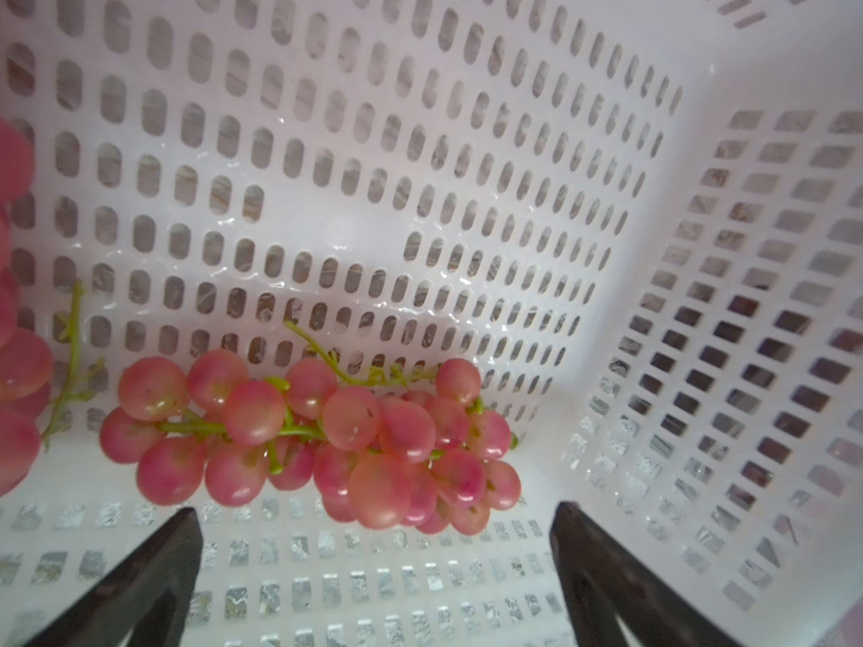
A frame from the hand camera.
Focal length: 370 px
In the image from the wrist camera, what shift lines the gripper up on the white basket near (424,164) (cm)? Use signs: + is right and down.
(1.6, -7.4)
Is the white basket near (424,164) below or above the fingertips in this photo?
above
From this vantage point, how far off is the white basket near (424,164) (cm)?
12.8
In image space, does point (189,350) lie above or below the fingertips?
above
